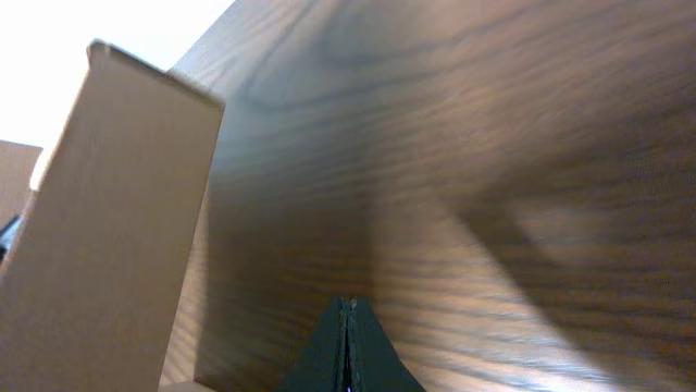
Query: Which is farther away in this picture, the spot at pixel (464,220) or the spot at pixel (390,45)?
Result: spot at pixel (390,45)
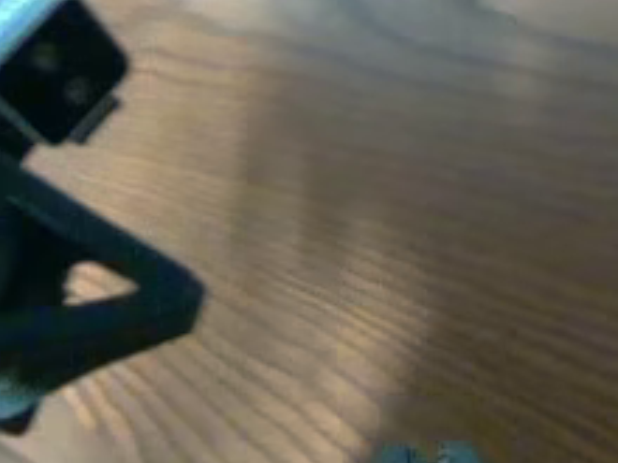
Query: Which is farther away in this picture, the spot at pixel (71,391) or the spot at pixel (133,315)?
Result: spot at pixel (71,391)
